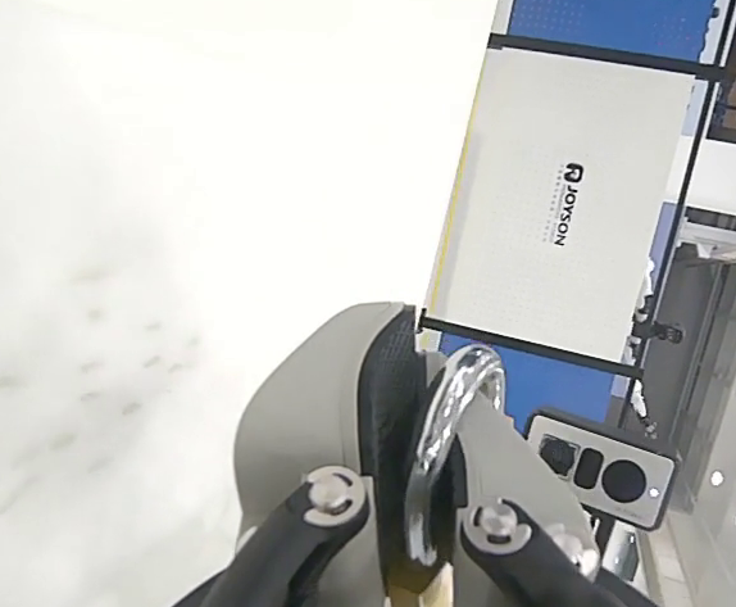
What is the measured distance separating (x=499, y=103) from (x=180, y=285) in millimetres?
2825

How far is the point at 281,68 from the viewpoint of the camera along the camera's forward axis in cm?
26.6

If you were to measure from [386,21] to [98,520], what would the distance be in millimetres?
288

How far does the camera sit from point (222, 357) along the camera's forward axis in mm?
280

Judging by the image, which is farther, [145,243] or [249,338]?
[249,338]

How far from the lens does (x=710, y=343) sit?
6.149 metres

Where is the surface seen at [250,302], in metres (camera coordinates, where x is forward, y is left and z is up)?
(0.292, 0.054, 0.000)

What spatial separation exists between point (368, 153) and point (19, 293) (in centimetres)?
24.3

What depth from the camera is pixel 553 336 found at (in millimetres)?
2801

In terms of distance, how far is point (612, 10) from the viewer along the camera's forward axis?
2.640 m

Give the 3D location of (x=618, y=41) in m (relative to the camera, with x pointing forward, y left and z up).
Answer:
(2.638, -1.071, 1.122)

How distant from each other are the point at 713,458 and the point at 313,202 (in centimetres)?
698.1

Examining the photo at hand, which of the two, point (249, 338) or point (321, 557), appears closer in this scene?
point (321, 557)

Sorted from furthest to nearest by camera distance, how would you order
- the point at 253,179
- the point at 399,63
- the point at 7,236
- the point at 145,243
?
1. the point at 399,63
2. the point at 253,179
3. the point at 145,243
4. the point at 7,236

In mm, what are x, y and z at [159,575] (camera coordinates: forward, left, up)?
(278, 97, -125)

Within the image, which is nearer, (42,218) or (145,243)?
(42,218)

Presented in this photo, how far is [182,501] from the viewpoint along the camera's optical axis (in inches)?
10.99

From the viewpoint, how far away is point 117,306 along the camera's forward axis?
20.9cm

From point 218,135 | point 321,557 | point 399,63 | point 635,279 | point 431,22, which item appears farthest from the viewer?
point 635,279

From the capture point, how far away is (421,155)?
1.561 ft

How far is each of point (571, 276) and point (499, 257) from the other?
0.343 m

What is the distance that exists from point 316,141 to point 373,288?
0.161 meters

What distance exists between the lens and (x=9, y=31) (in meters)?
0.153
